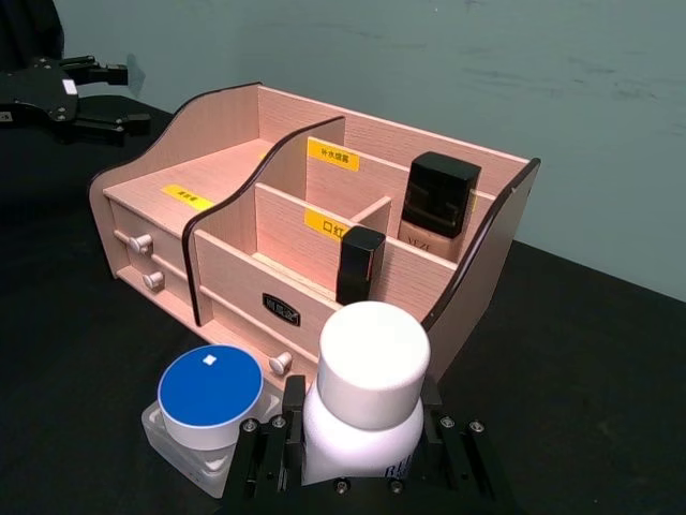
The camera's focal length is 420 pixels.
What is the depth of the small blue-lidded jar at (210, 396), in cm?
22.6
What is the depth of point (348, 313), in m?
0.14
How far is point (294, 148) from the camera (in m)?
0.33
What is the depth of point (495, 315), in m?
0.36
